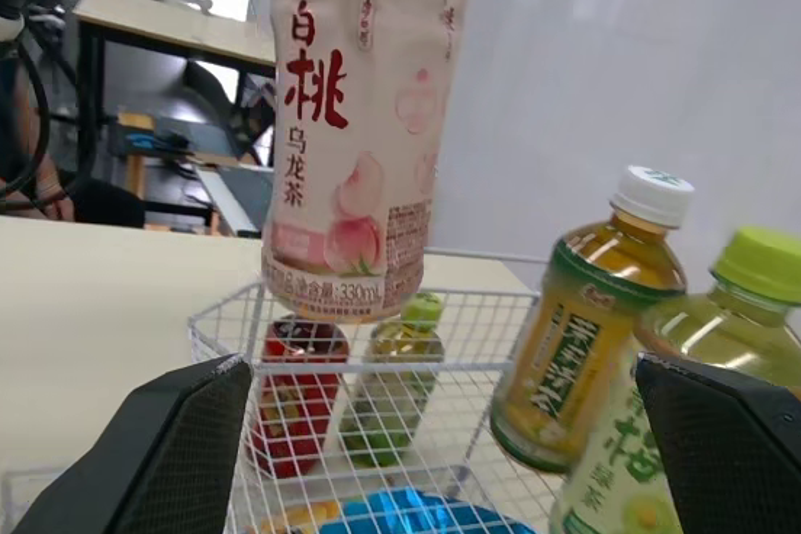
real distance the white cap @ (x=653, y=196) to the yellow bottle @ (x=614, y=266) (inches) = 1.3
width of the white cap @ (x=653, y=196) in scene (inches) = 1.2
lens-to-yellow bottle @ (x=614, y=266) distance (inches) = 9.7
